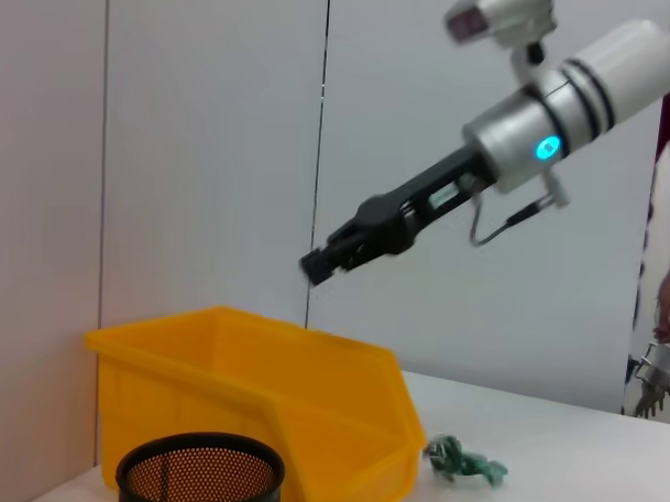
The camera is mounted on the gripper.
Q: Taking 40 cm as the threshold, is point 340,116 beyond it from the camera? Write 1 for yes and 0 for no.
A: 1
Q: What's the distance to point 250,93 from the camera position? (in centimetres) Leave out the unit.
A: 71.2
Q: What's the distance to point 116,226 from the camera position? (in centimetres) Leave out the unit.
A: 54.1
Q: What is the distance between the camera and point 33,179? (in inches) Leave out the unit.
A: 18.0
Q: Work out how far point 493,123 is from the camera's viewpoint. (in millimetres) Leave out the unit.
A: 460
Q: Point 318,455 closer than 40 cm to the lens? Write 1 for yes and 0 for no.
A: 0
